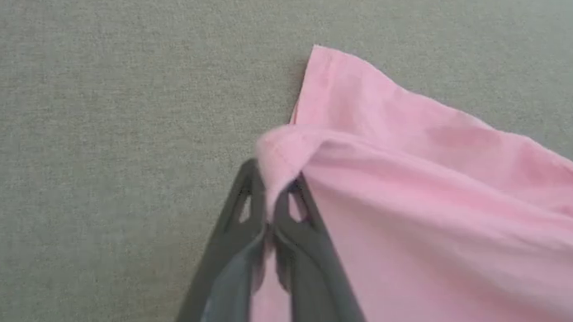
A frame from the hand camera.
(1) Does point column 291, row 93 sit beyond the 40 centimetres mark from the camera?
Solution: nope
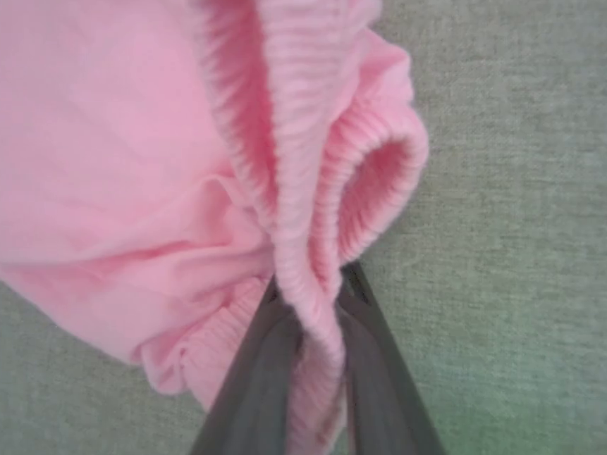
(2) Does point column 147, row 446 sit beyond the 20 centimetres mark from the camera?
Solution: nope
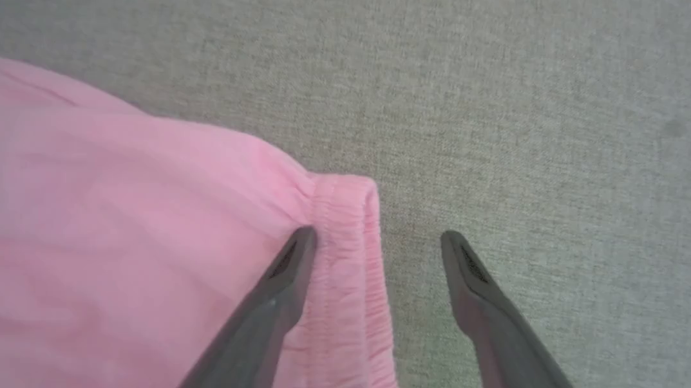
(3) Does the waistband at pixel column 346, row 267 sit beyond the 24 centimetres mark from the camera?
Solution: nope
